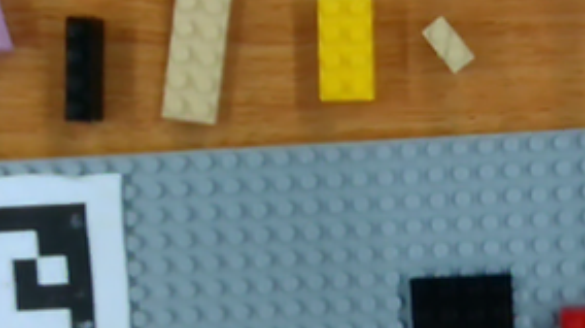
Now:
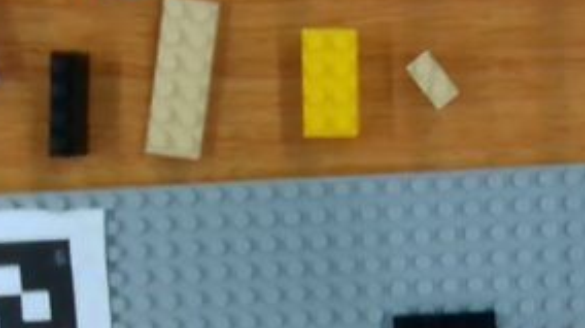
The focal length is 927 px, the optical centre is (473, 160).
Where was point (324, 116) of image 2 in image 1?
[340, 80]
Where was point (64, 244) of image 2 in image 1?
[80, 208]
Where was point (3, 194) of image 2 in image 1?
[18, 160]
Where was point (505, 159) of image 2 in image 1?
[521, 123]
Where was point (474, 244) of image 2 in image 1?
[490, 207]
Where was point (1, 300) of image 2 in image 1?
[17, 264]
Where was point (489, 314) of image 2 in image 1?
[505, 277]
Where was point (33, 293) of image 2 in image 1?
[50, 258]
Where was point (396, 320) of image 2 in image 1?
[413, 283]
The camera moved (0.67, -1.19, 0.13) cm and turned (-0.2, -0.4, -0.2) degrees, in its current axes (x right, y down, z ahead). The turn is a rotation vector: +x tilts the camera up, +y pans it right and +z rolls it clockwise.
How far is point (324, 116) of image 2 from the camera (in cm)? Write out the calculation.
Match in image 1: (340, 80)
Lens distortion: small
Corrected for the turn = (340, 80) rotated by (0.2, 0.4, 0.2) degrees = (347, 76)
Disparity in y = 76 − 116 = -40 px
Pixels from centre = 76 − 160 = -84 px
Depth = (focal length × move down − pixels from centre × move ahead) / disparity = (927 × (-1.19) − (-84) × 0.13) / (-40) = (-1103.13 − (-10.92)) / (-40) = -1092.21 / (-40) = 27.3 cm
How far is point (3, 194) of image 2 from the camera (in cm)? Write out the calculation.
Match in image 1: (18, 160)
Lens distortion: small
Corrected for the turn = (18, 160) rotated by (0.2, 0.4, 0.2) degrees = (26, 155)
Disparity in y = 155 − 194 = -39 px
Pixels from centre = 155 − 160 = -5 px
Depth = (focal length × move down − pixels from centre × move ahead) / disparity = (927 × (-1.19) − (-5) × 0.13) / (-39) = (-1103.13 − (-0.65)) / (-39) = -1102.48 / (-39) = 28.3 cm
